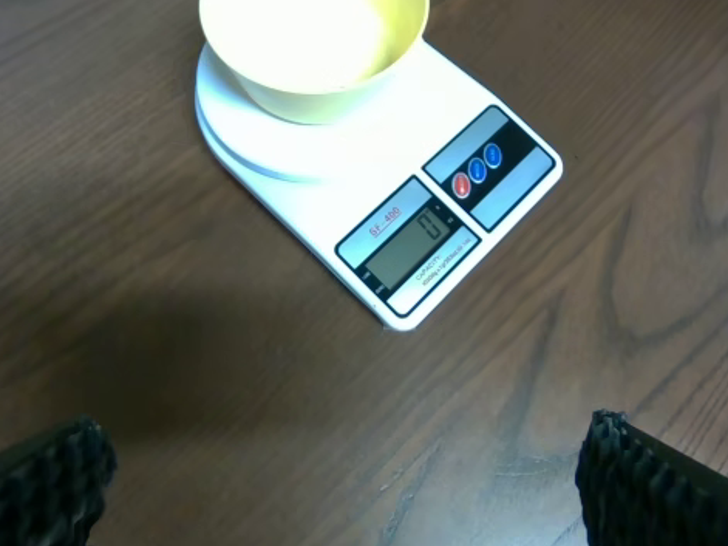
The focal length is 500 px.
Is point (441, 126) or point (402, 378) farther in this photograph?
point (441, 126)

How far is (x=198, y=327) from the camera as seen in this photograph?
0.918 feet

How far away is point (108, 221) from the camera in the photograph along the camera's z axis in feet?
0.98

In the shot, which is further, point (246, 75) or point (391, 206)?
point (391, 206)

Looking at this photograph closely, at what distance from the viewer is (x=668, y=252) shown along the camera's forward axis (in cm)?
30.9

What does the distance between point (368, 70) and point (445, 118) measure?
56 mm

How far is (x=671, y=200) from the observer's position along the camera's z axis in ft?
1.05

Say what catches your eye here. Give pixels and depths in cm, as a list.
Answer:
- white scale (447, 209): 29.2 cm
- pale yellow bowl (312, 47): 29.1 cm

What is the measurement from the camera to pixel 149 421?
0.26m

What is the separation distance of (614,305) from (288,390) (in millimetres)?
193

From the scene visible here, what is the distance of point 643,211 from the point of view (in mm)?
318

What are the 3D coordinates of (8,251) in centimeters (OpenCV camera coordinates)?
(-21.2, -1.3, 29.0)

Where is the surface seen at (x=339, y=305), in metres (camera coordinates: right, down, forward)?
(-0.014, 0.019, 0.288)

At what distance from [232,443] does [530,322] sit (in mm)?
177

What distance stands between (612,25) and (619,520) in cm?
38.7

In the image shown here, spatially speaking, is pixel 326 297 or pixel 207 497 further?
pixel 326 297

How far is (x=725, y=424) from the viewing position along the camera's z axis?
275 mm

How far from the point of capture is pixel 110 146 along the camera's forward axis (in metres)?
0.32
